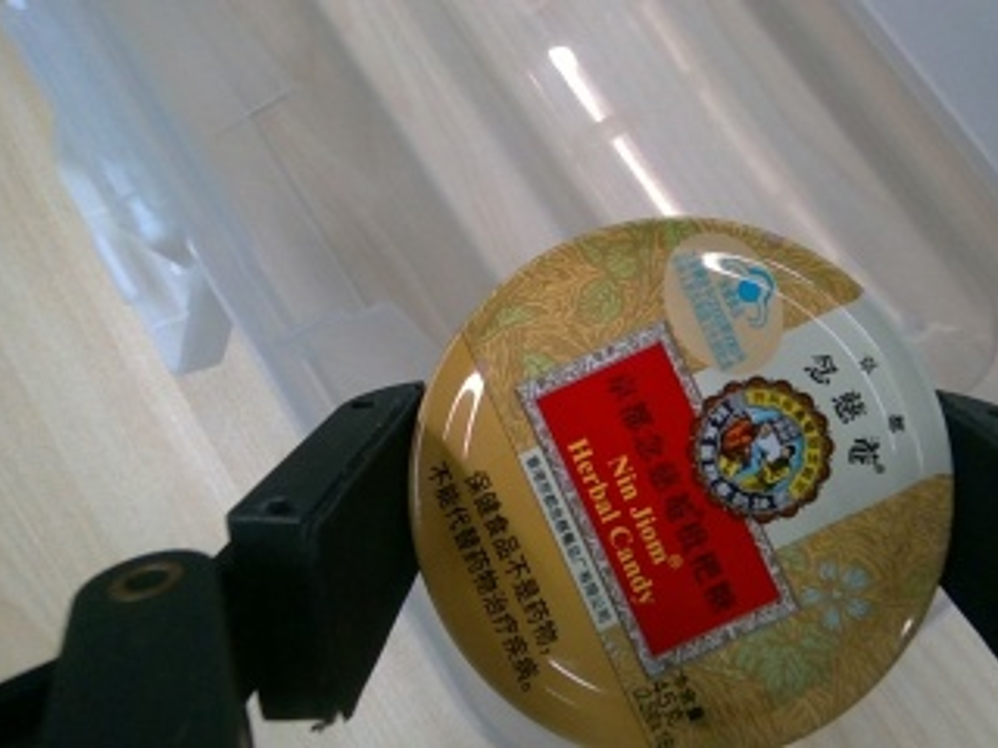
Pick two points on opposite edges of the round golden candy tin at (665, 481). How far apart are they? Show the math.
Actual size ≈ 5.9 cm
Edge pixels: (413, 481), (949, 481)
Apparent size = 949 - 413 = 536 px
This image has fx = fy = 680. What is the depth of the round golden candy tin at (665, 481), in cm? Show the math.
Distance from the camera = focal length × actual size / apparent size = 680 × 5.9 / 536 = 7.5 cm
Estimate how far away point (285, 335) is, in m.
0.221
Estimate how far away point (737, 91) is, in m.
0.241
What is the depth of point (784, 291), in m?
0.075
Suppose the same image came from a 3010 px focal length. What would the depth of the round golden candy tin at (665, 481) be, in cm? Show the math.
Distance from the camera = focal length × actual size / apparent size = 3010 × 5.9 / 536 = 33.1 cm
